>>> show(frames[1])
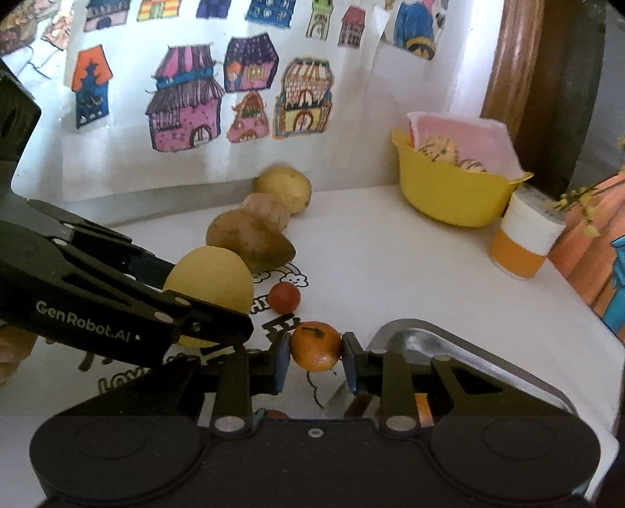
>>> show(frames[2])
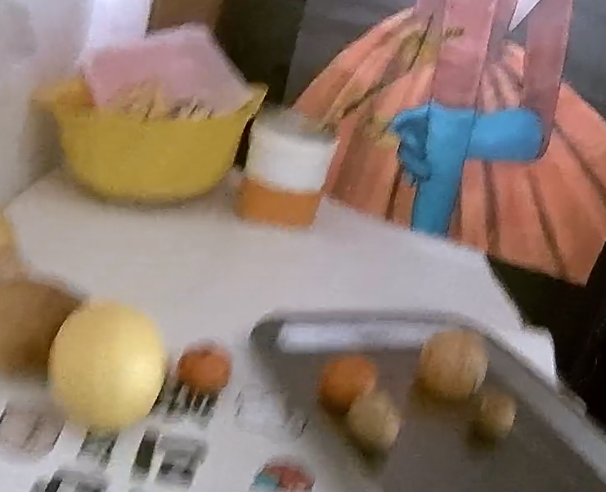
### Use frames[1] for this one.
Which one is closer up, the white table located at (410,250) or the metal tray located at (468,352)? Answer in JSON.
{"result": "metal tray"}

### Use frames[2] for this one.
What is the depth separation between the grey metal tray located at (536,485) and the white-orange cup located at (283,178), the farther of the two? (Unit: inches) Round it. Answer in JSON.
{"result_in": 10}

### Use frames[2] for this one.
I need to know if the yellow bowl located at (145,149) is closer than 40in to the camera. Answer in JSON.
{"result": true}

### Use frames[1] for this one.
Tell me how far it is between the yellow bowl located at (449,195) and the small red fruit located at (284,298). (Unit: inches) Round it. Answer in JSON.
{"result_in": 10}

